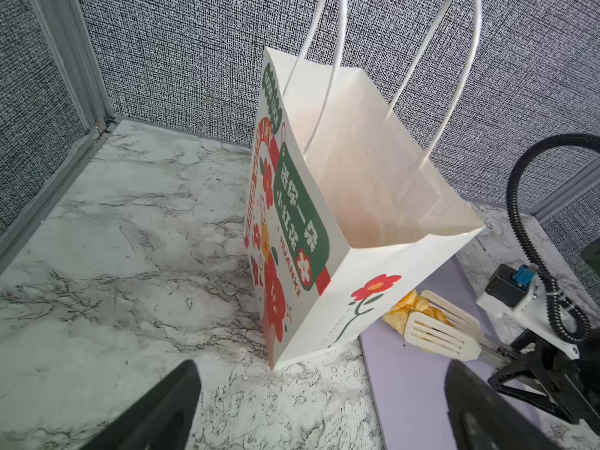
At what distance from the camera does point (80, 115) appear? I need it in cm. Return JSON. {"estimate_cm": 50.4}
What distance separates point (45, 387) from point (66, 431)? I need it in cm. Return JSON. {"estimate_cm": 4.7}
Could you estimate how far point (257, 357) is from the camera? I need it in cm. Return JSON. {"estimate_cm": 32.0}
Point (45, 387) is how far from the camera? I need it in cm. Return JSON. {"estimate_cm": 26.3}
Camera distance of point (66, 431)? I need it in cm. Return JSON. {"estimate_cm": 24.8}
